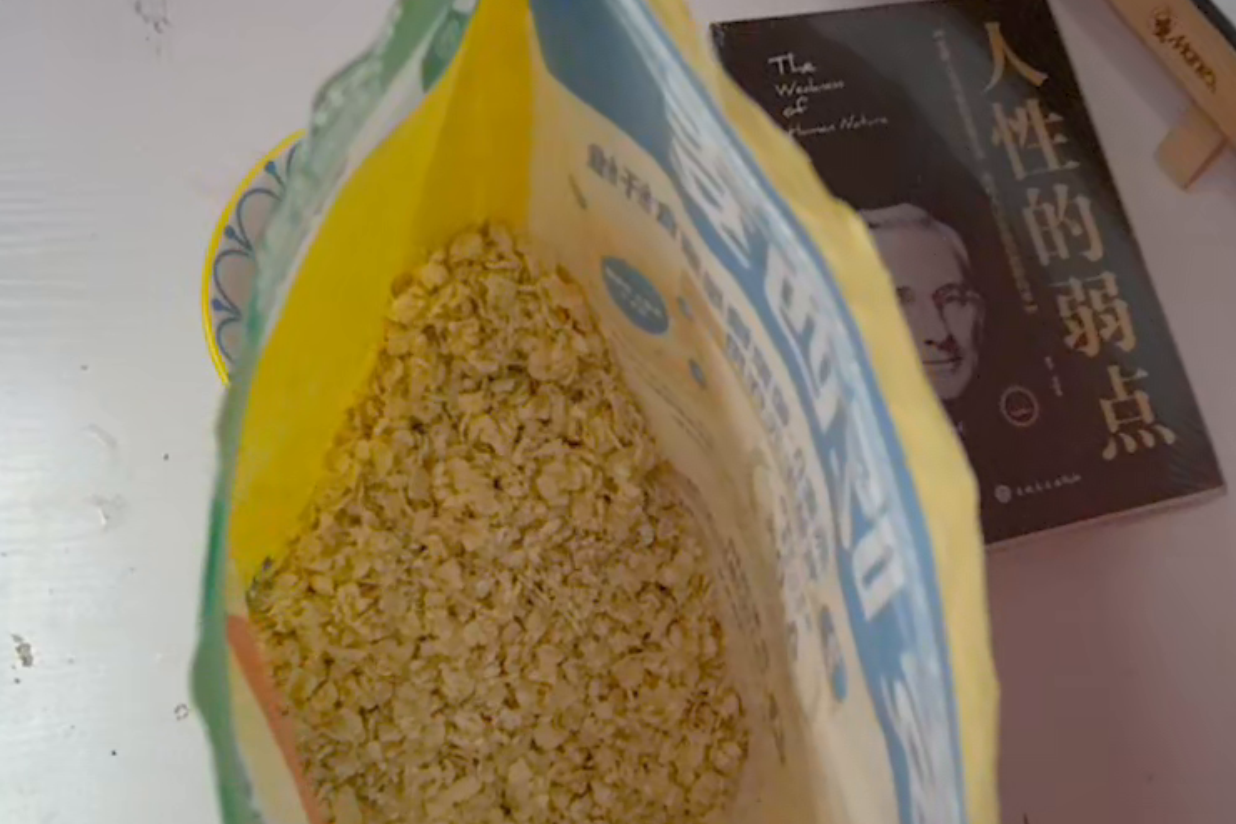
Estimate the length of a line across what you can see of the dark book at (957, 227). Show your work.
True size: about 20.5 cm
Edges: (877, 8), (1066, 522)
Size in pixels = sqrt((1066 - 877)^2 + (522 - 8)^2) = 548 px
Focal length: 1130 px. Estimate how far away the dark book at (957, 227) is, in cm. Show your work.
Distance from the camera = focal length * true size / size in pixels = 1130 * 20.5 / 548 = 42.3 cm
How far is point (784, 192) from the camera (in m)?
0.116
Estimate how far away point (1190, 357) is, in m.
0.447
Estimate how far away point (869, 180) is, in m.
0.427
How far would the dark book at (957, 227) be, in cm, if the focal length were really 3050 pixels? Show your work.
Distance from the camera = focal length * true size / size in pixels = 3050 * 20.5 / 548 = 114.1 cm
